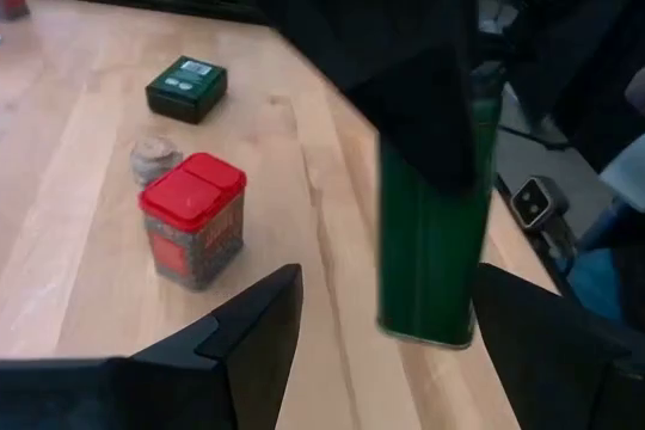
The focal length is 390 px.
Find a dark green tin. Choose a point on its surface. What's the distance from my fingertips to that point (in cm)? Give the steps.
Where the fingertips would meet: pixel (384, 286), depth ≈ 11.0 cm
Dark green tin: pixel (432, 221), depth ≈ 10.7 cm
Forward = object depth − fingertip depth = 10.7 − 11.0 = -0.3 cm
Right of the fingertips ≈ 1.3 cm
Down from the fingertips ≈ -1.8 cm
Distance = √(forward² + right² + down²) = √((-0.3)² + 1.3² + (-1.8)²) = 2.2 cm
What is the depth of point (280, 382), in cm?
8.7
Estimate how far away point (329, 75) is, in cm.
9.0
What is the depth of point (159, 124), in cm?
41.3
